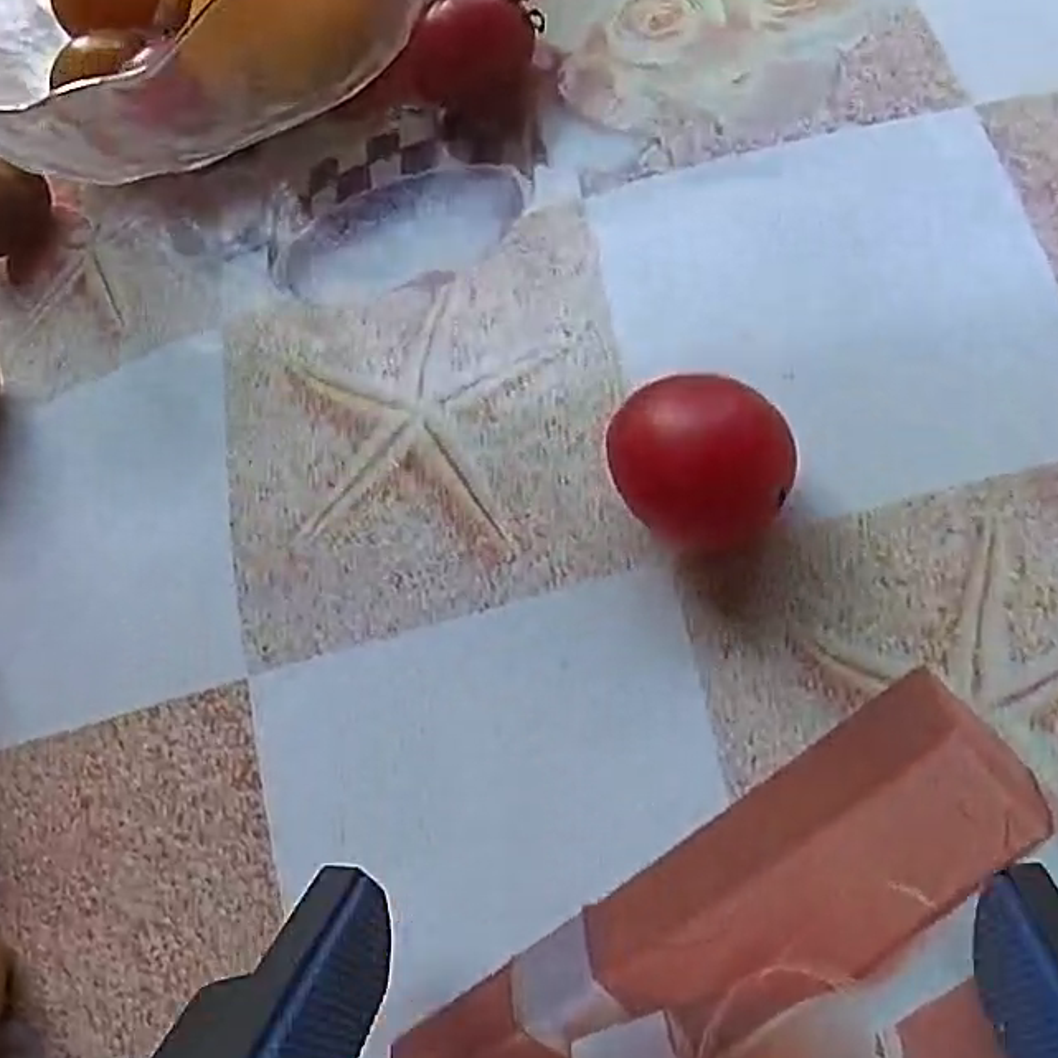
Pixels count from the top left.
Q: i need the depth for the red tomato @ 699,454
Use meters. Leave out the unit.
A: 0.120
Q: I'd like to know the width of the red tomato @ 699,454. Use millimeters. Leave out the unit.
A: 24
